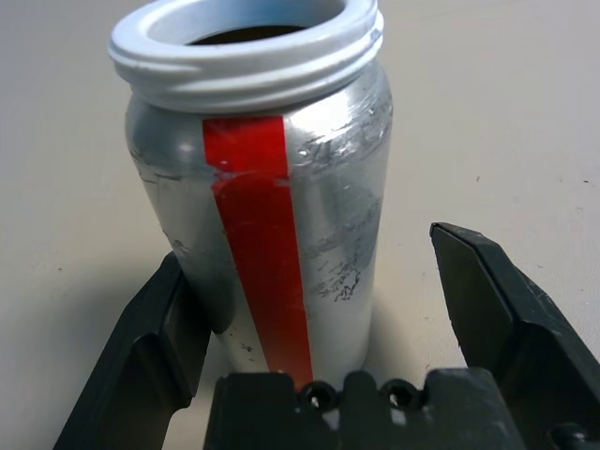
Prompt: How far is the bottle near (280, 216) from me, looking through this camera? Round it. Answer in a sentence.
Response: The bottle near (280, 216) lies at roughly 6 centimetres from the camera.

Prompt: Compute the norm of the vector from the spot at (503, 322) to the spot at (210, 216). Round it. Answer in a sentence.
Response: The vector from the spot at (503, 322) to the spot at (210, 216) has a length of 6 centimetres.

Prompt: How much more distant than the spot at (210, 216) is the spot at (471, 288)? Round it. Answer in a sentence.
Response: The difference in camera distance, the spot at (471, 288) minus the spot at (210, 216), is 3 centimetres.

